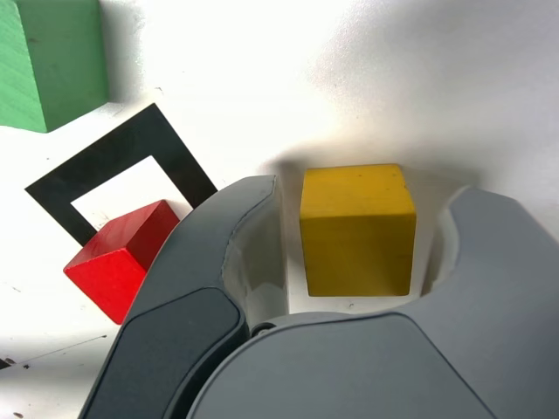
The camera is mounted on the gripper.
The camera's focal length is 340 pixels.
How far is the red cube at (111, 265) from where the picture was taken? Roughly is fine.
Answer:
149 mm
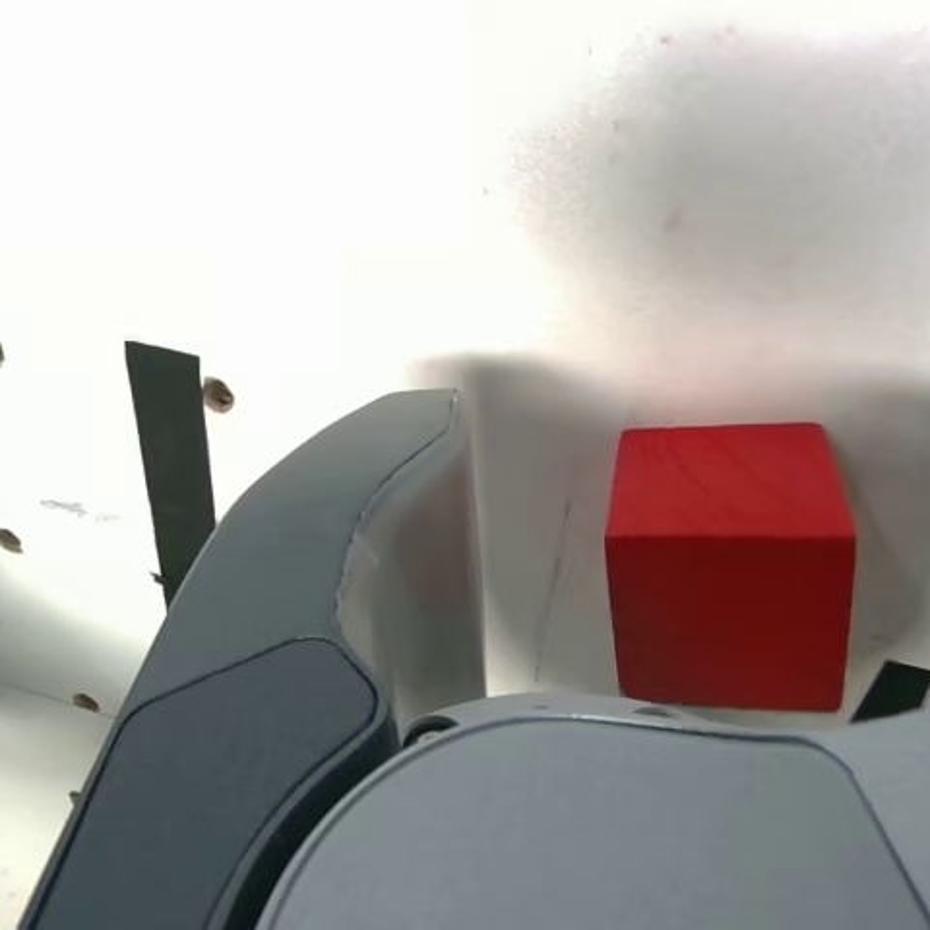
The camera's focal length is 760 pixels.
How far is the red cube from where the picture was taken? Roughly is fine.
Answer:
122 mm
